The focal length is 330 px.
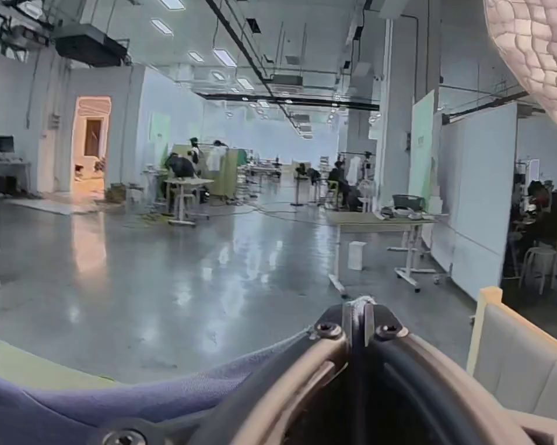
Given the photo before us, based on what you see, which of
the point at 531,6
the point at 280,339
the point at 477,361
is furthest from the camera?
the point at 280,339

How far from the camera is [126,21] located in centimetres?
676.2

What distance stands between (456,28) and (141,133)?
7600 millimetres

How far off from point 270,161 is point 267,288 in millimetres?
4886

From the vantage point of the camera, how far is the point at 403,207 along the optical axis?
3306 mm

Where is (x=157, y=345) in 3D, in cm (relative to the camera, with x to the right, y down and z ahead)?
(-83.6, 83.1, 209.5)

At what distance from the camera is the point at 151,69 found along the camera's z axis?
266.26 inches

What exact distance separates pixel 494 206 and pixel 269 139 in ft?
19.726

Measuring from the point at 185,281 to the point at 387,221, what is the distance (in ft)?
6.814

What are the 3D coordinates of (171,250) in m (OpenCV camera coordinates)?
(-1.412, 0.388, 4.301)

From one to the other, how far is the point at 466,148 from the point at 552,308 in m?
1.967

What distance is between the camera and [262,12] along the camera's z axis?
713.5 cm

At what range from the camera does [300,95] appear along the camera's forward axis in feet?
25.556

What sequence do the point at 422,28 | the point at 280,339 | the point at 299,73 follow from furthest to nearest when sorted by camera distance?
the point at 299,73
the point at 422,28
the point at 280,339

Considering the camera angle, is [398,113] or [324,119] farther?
[324,119]

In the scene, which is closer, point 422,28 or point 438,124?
point 438,124

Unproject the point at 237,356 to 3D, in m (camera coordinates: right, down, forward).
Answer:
(-0.295, 0.865, 2.065)

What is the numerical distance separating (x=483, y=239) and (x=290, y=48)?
23.762ft

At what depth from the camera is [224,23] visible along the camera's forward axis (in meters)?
5.385

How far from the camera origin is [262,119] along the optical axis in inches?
298.79

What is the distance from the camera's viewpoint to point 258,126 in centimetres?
762.1

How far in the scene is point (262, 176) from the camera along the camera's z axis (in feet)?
25.319

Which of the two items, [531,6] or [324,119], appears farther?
[324,119]
